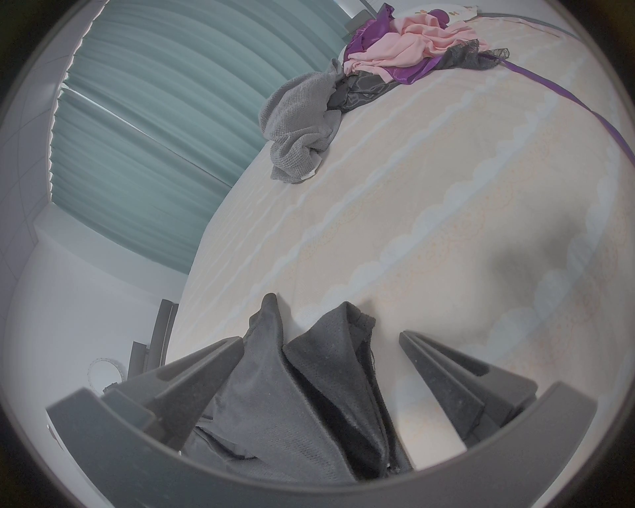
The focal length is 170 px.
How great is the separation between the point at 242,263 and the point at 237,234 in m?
0.136

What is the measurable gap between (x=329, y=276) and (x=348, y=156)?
154 mm

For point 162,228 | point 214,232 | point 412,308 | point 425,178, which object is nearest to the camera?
point 412,308

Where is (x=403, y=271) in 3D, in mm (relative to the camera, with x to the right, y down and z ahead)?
(53, 11, 99)

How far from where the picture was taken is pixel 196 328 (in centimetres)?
36.5

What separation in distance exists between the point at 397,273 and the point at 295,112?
10.83 inches

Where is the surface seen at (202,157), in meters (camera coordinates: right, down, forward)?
(-0.990, -0.826, 1.187)

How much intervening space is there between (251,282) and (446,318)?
8.83 inches

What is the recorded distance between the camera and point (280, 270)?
7.54 inches

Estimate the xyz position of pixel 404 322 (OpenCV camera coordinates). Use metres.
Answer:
(0.049, 0.039, 0.086)

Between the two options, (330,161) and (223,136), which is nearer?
(330,161)

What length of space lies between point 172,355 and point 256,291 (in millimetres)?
735

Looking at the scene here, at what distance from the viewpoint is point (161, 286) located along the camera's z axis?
1792 millimetres

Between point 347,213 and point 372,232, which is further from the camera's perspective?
point 347,213

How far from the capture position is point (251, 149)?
1242 mm

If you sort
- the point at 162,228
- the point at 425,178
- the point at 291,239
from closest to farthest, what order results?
the point at 425,178, the point at 291,239, the point at 162,228

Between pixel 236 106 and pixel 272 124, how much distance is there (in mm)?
1288

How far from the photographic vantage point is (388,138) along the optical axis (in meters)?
0.159

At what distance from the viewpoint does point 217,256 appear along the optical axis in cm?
46.5

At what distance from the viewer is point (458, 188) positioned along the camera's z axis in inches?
3.53

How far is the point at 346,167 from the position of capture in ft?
0.620

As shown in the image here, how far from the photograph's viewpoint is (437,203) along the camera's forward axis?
9.8 cm

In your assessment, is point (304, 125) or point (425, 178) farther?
point (304, 125)
